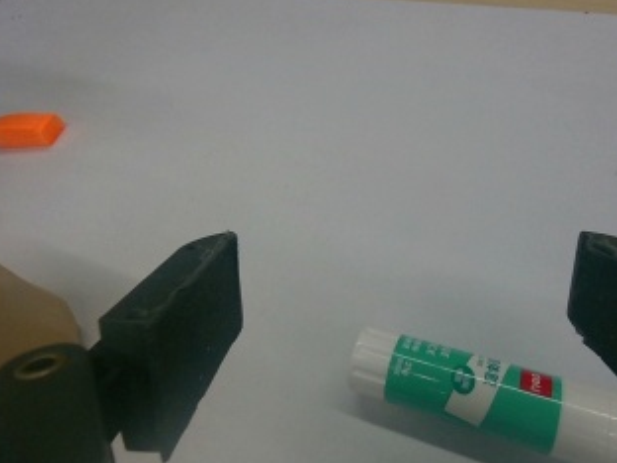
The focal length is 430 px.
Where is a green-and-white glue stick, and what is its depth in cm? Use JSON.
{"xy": [586, 424], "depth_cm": 13.1}
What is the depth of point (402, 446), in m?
0.155
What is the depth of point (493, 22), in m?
0.333
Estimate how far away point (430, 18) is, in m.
0.349
